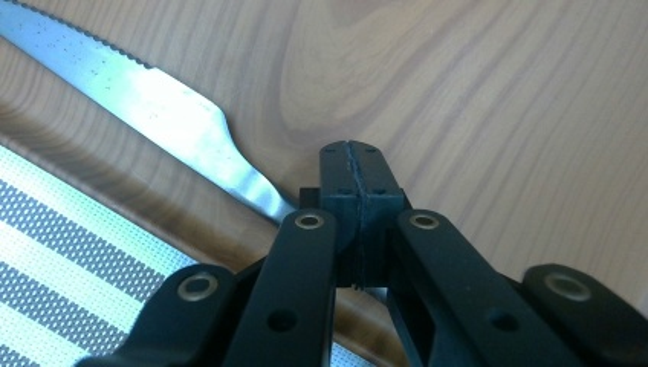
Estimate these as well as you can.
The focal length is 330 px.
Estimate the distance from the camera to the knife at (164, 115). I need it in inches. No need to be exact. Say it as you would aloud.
Four inches.
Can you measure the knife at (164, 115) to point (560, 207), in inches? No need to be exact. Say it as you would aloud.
Five inches.
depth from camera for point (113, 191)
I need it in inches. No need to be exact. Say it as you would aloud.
Four inches.
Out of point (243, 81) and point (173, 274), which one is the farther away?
Point (243, 81).
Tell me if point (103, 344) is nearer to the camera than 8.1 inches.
Yes.
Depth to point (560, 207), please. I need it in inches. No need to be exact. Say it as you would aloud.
Five inches.
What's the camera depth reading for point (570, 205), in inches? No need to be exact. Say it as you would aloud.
Five inches.
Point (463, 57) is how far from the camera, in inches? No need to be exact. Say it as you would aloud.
Five inches.
